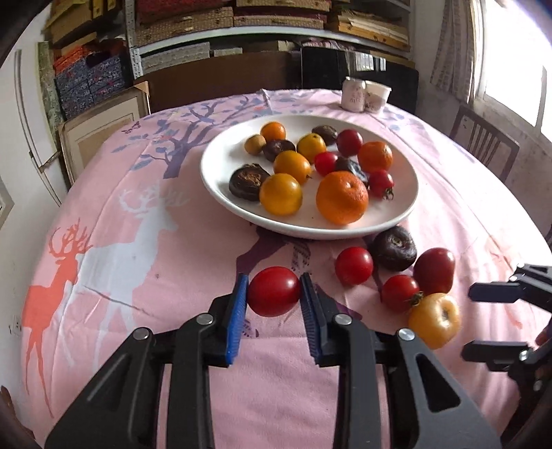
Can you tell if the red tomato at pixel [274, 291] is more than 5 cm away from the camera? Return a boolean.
true
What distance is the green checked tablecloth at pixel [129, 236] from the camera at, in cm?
I don't see the green checked tablecloth anywhere in the frame.
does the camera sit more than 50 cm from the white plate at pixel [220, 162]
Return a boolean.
false
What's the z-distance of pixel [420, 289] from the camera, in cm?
around 12.8 cm
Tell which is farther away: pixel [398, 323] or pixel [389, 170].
pixel [389, 170]
